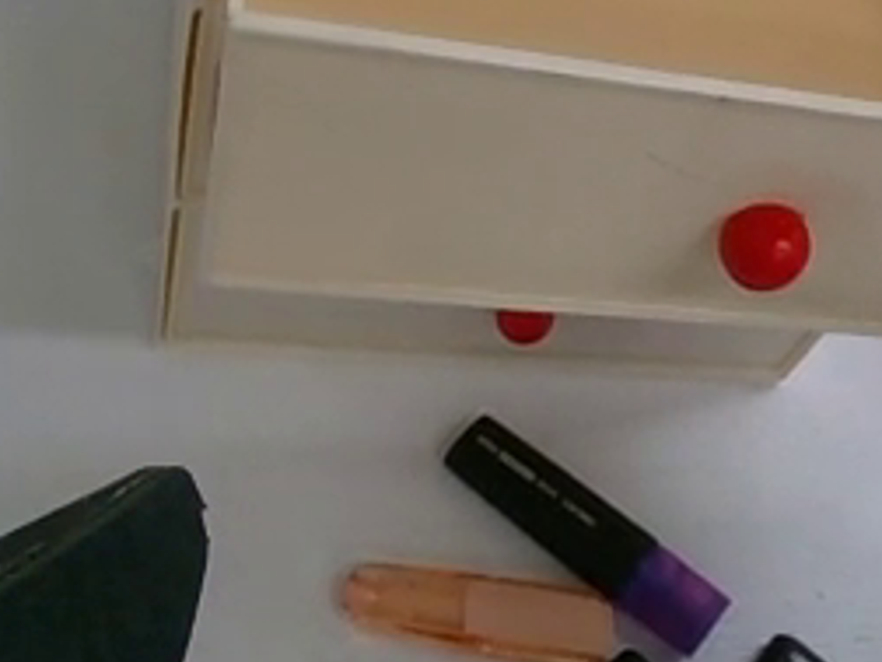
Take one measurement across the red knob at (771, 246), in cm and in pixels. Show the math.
Actual span ≈ 1.9 cm
Endpoints: (719, 246), (810, 246)
Apparent span = 810 - 719 = 91 px
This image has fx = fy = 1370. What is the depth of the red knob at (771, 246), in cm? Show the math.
Distance from the camera = focal length * actual span / apparent span = 1370 * 1.9 / 91 = 28.6 cm
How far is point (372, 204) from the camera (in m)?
0.263
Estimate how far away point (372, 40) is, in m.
0.228
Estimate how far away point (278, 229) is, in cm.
26.6
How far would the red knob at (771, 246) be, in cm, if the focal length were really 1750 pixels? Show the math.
Distance from the camera = focal length * actual span / apparent span = 1750 * 1.9 / 91 = 36.5 cm
